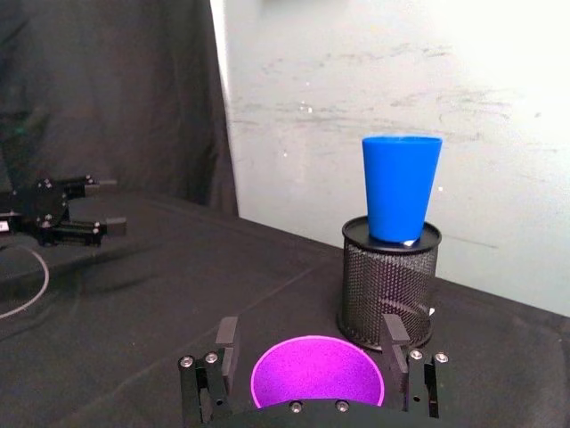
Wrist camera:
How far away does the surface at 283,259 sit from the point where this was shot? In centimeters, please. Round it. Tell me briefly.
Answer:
Around 48 centimeters.
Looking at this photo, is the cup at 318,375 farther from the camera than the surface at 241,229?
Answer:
no
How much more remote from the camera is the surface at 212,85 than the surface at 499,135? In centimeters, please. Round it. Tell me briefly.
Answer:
39 centimeters, approximately.
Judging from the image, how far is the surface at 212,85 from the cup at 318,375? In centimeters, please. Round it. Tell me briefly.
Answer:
92 centimeters or so.
